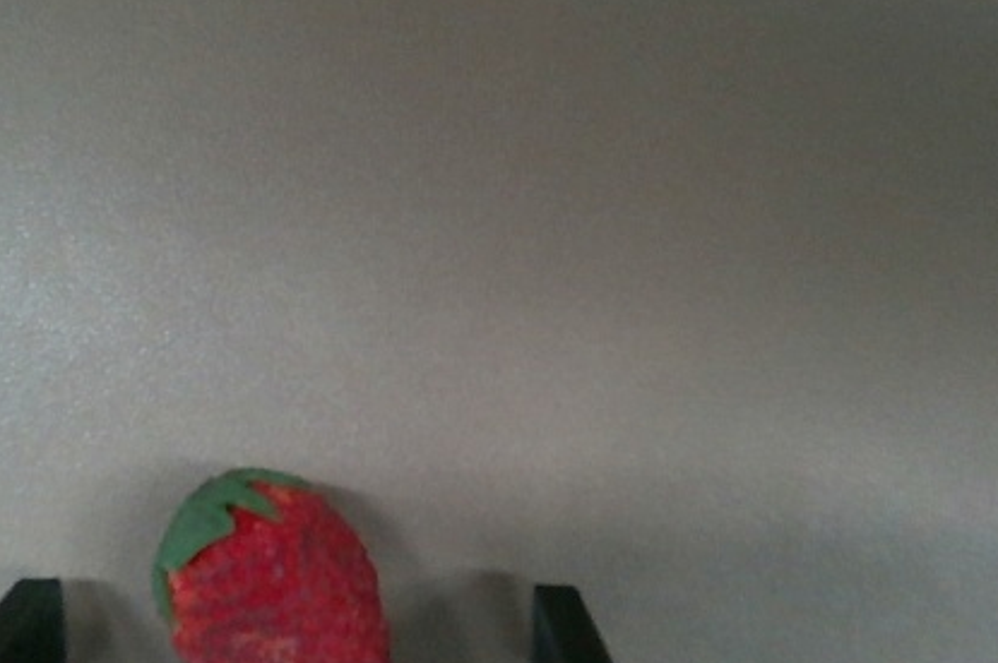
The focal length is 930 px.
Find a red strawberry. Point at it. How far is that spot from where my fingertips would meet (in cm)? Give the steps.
Where the fingertips would meet: pixel (305, 616), depth: about 16.4 cm
Red strawberry: pixel (260, 575), depth: about 13.6 cm
Ahead = object depth - fingertip depth = 13.6 - 16.4 = -2.8 cm
Right of the fingertips: about -0.5 cm
Down from the fingertips: about -1.6 cm
Straight-line distance = sqrt(ahead^2 + right^2 + down^2) = sqrt((-2.8)^2 + (-0.5)^2 + (-1.6)^2) = 3.3 cm
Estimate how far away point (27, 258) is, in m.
0.161
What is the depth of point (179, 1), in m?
0.171
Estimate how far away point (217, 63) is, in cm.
16.8
